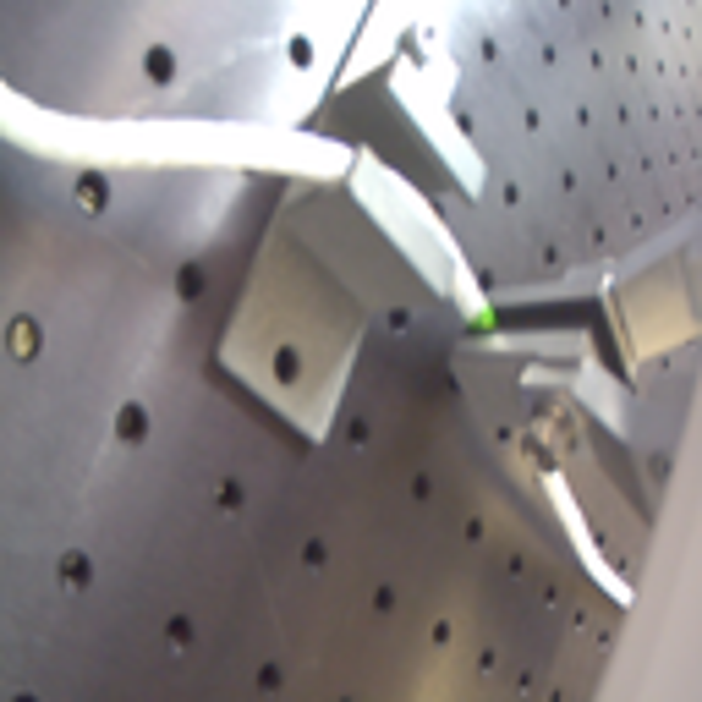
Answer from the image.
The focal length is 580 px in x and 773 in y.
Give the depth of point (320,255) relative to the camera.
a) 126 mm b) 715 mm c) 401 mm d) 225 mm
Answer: a
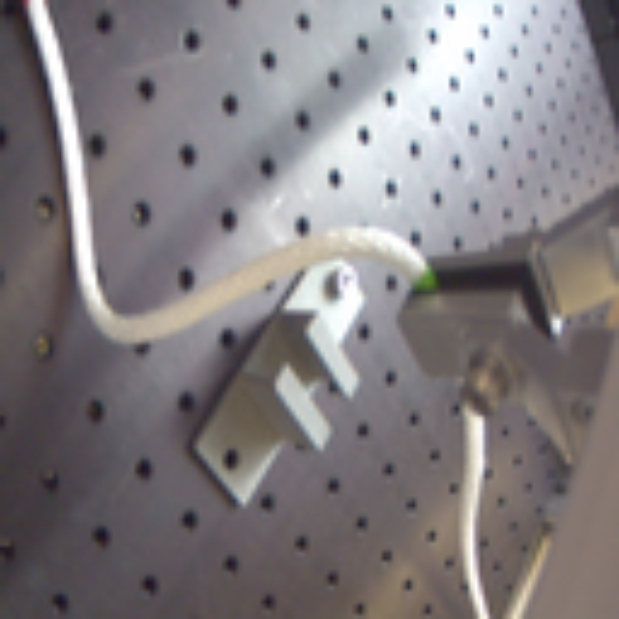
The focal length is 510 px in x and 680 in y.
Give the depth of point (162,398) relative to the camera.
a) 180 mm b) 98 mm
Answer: a
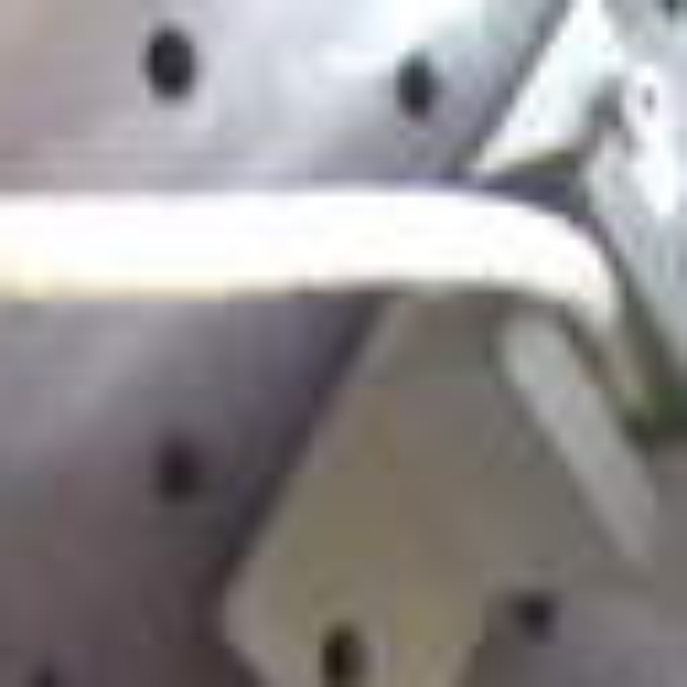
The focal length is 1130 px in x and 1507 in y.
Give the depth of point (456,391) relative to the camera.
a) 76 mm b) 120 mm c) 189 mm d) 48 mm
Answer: b
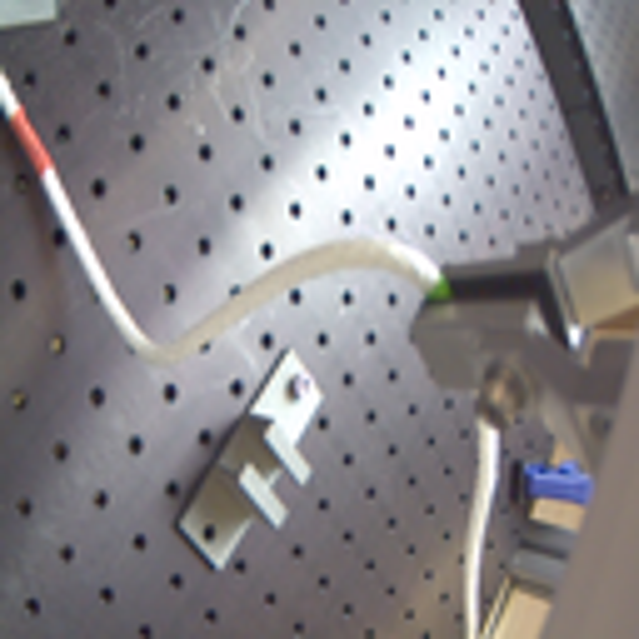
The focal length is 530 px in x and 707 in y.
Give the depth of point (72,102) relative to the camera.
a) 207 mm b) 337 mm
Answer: a
